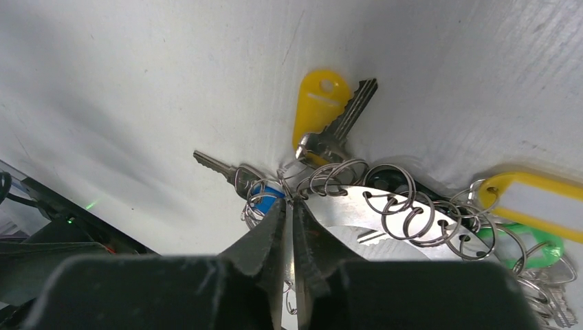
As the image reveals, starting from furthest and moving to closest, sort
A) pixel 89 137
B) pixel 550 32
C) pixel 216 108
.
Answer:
1. pixel 89 137
2. pixel 216 108
3. pixel 550 32

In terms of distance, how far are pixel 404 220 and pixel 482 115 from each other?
0.184ft

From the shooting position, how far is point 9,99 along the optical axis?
25.7 centimetres

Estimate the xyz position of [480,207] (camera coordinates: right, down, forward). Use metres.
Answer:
(0.077, 0.016, 0.121)

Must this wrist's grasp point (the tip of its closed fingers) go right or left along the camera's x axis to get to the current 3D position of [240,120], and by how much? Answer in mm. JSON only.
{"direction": "left", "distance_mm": 25}

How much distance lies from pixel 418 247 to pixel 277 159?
0.083 meters

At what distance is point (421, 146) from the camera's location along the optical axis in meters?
0.119

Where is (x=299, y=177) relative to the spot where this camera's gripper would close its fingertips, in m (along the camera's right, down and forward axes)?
(0.005, -0.013, 0.006)

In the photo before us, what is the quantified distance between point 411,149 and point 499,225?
0.049m

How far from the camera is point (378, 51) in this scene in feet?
0.342

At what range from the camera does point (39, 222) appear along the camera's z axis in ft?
1.410

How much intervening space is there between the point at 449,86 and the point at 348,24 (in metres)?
0.041

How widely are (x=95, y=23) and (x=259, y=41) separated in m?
0.100

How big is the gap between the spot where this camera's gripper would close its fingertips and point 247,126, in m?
0.045

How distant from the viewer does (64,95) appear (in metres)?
0.213

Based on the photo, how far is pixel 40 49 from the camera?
0.628ft

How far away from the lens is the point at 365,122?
0.404 ft

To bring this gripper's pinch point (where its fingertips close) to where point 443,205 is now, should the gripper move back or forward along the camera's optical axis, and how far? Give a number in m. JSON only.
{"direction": "back", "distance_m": 0.023}

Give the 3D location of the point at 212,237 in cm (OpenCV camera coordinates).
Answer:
(-6.5, 5.8, 24.4)

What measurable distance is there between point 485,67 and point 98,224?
40.1 centimetres

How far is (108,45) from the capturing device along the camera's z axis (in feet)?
0.530

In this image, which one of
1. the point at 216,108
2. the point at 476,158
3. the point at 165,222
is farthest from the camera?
the point at 165,222

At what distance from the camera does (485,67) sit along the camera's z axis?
9.3 centimetres

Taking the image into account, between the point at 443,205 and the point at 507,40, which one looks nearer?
the point at 507,40

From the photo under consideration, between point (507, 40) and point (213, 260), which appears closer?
point (213, 260)

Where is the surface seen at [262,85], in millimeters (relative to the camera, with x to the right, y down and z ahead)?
(-13, -37, 134)

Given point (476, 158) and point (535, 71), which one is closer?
point (535, 71)
